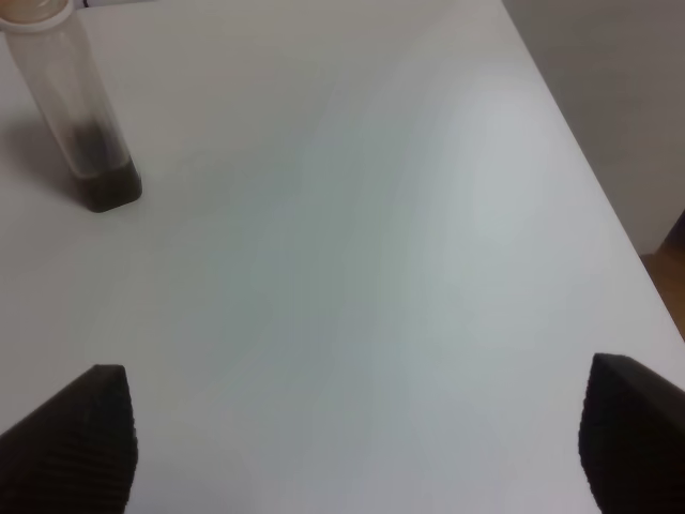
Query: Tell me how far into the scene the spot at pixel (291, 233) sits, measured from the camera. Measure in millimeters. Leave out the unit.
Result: 439
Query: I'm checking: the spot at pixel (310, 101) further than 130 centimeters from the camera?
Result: no
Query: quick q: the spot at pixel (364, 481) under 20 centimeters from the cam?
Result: no
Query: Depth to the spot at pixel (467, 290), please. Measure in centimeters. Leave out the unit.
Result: 40.9
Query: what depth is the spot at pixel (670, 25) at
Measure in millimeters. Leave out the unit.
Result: 779
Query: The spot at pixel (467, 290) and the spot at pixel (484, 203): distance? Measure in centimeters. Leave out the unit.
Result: 7.8
